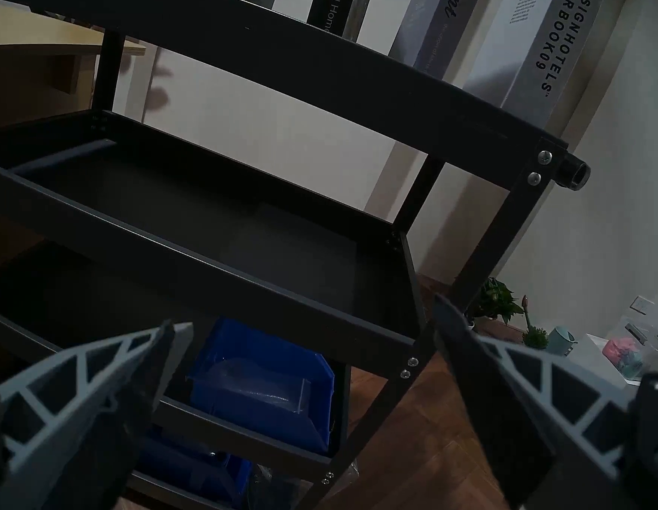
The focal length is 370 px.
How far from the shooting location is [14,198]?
37.2 cm

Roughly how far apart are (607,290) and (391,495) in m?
1.713

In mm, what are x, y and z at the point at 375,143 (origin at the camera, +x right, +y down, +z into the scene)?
(218, -509, 1653)

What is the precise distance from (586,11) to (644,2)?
1.802m

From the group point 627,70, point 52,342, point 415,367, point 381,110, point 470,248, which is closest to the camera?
point 381,110

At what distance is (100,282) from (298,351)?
1.293 feet

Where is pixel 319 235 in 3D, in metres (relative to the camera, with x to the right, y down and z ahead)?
(-0.016, -0.034, 0.680)

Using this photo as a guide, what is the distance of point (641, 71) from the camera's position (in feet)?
4.569

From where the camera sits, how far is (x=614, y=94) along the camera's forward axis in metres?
1.455

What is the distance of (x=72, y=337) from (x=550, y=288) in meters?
2.094

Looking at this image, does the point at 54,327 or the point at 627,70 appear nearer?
the point at 54,327

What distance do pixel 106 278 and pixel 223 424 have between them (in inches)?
14.73

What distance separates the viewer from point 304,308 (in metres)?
0.394

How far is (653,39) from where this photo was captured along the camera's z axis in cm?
132.1

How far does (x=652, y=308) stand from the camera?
2.044 metres

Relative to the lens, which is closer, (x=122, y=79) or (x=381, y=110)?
(x=381, y=110)

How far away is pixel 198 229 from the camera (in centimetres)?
53.8

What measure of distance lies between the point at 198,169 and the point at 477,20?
1.588m

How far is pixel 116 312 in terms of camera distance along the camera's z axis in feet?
1.991

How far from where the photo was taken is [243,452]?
52.2 centimetres

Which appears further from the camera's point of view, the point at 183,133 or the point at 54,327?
the point at 183,133

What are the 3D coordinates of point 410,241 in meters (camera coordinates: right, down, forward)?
(0.465, -0.067, 2.064)

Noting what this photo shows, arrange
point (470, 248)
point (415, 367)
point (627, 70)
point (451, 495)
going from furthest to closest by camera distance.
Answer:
1. point (470, 248)
2. point (627, 70)
3. point (451, 495)
4. point (415, 367)
